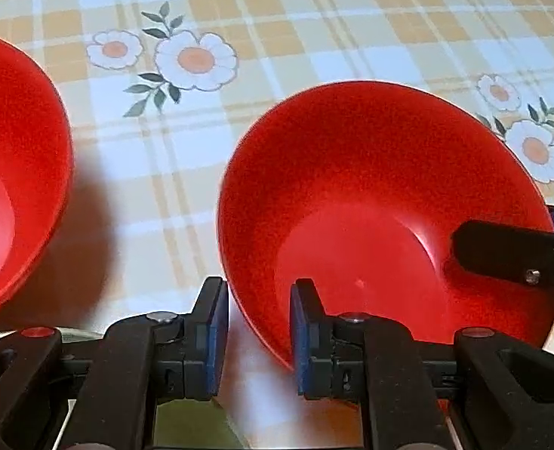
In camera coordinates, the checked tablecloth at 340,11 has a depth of 0.271 metres.
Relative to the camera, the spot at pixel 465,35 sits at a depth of 0.281 metres.
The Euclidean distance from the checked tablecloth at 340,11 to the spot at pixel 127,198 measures 0.151 metres.
